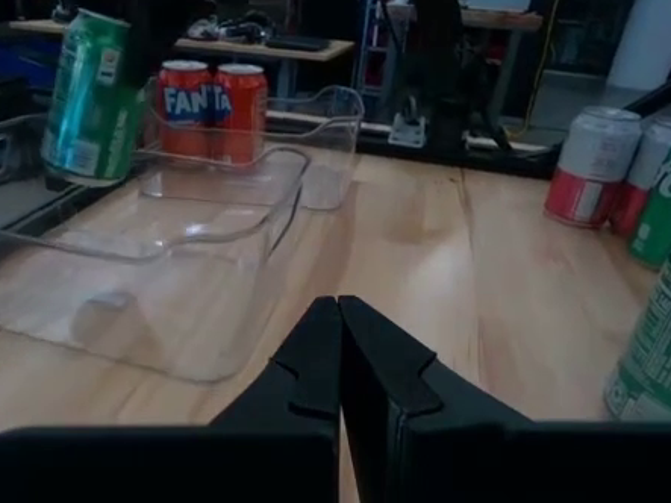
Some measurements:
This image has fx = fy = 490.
- can u tell if the green can is left or right of gripper
- left
- Along the approach vector, what's the offset from the TCP to the green can? Roughly is fine. Don't use digits.
- two hundred sixty-three millimetres
